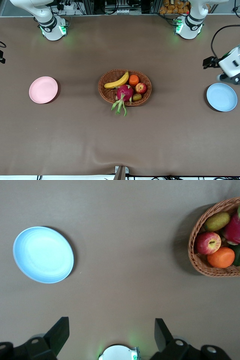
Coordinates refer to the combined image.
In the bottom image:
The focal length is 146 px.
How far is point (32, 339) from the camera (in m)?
0.11
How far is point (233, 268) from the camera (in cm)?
50.2
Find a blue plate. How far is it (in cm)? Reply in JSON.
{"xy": [42, 254], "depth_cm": 50.5}
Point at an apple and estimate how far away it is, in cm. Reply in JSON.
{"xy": [208, 243], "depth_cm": 43.6}
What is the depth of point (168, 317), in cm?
62.9
